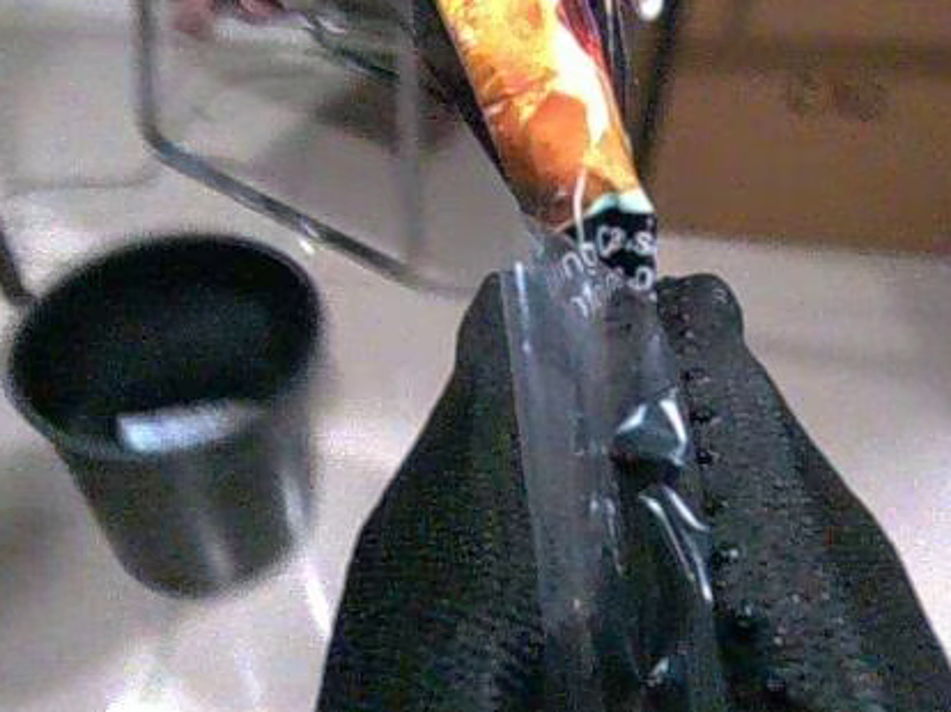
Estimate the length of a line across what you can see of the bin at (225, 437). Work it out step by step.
Real size ≈ 31.6 cm
Edge pixels: (103, 254), (297, 544)
Apparent size = sqrt((297 - 103)^2 + (544 - 254)^2) = 349 px
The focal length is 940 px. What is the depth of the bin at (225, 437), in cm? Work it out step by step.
Depth = focal length * real size / apparent size = 940 * 31.6 / 349 = 85.1 cm
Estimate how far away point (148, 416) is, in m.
0.895
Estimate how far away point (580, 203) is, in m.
0.093
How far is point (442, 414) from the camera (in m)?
0.072
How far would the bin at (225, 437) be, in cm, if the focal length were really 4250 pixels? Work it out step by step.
Depth = focal length * real size / apparent size = 4250 * 31.6 / 349 = 384.8 cm
